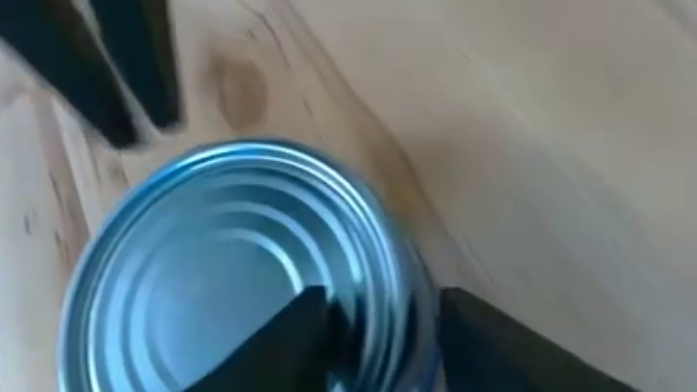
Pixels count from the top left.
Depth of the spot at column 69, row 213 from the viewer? 14.9 cm
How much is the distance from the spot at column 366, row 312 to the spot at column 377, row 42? 7.0 cm
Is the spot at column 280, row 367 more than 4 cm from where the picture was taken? yes
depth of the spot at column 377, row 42 13.9 cm
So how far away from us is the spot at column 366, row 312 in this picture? 10.5 cm
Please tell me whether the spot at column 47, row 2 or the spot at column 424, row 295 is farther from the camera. the spot at column 424, row 295
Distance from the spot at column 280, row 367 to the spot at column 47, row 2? 6.4 cm
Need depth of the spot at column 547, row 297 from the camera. 11.0 cm
